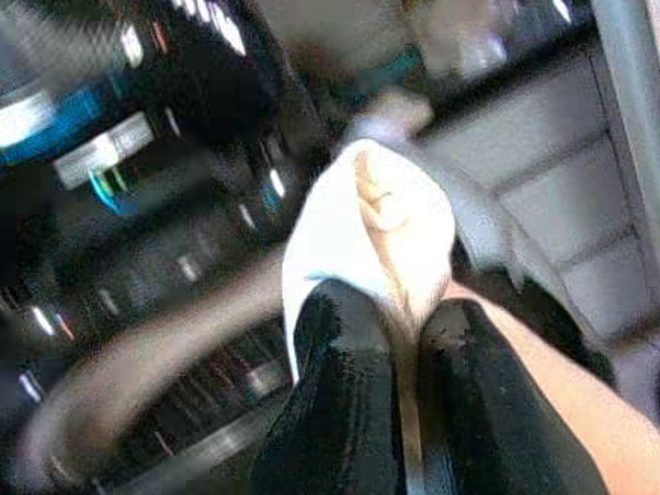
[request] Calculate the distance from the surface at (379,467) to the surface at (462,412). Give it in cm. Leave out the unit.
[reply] 1.3
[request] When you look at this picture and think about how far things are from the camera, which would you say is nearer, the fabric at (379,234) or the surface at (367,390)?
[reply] surface at (367,390)
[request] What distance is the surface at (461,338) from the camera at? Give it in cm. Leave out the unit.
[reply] 8.0
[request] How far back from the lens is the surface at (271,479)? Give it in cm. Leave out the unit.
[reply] 6.1
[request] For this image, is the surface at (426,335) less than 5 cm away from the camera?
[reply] no
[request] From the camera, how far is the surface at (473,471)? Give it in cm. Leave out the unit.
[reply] 6.1
